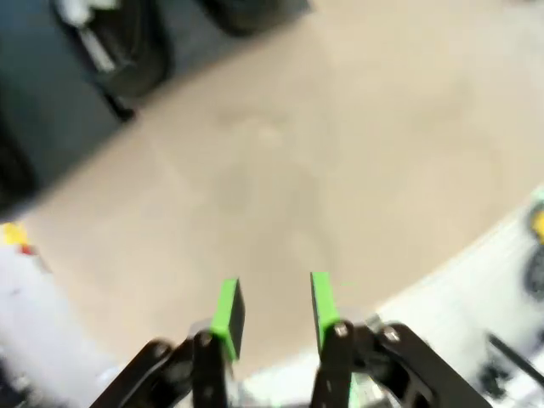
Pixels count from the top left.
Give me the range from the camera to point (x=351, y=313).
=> 0.40m
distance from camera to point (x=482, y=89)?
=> 0.34m
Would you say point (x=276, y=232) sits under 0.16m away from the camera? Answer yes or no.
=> no
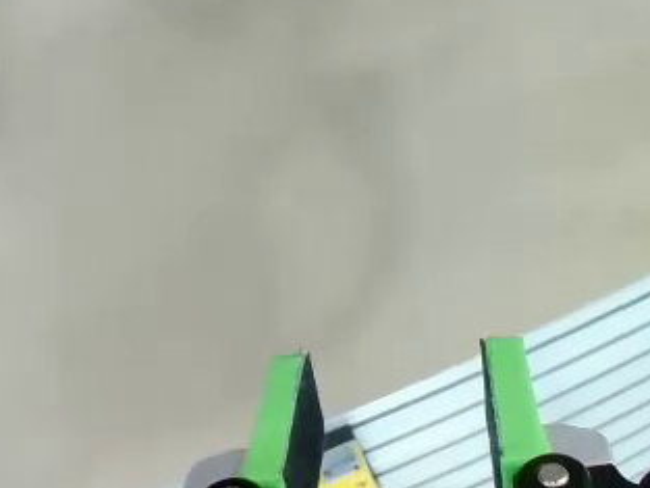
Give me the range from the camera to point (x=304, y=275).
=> 0.39m
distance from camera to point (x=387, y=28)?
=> 0.34m
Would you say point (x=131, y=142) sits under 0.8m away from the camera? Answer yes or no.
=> yes
